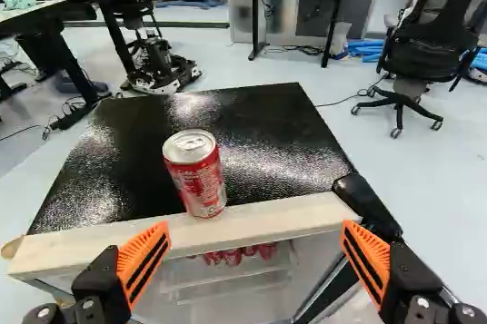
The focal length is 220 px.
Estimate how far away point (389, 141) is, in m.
1.625
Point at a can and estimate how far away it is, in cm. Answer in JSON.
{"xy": [193, 174], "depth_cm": 22.5}
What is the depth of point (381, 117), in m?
1.834
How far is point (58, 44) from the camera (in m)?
1.493
